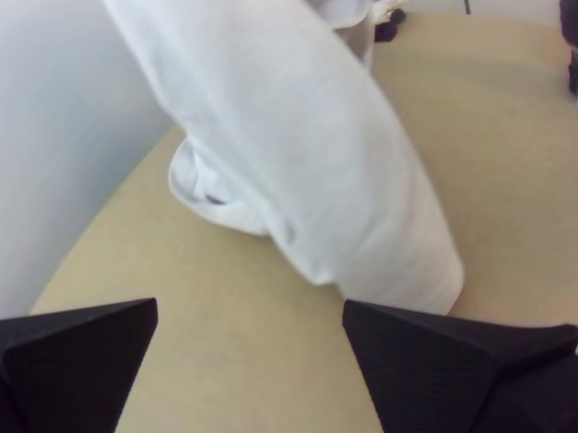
depth order pixel (x=426, y=74) vs pixel (x=381, y=342) - farther: pixel (x=426, y=74)
camera-to-pixel (x=13, y=252) distance: 44.3 centimeters
pixel (x=500, y=276) distance from viewpoint: 20.5 centimeters
pixel (x=133, y=100) observed depth: 59.6 centimeters
pixel (x=426, y=74) distance from pixel (x=412, y=65): 3.4 centimeters
camera-to-pixel (x=406, y=62) distance: 42.4 centimeters
depth reading for pixel (x=412, y=65): 41.2 centimeters
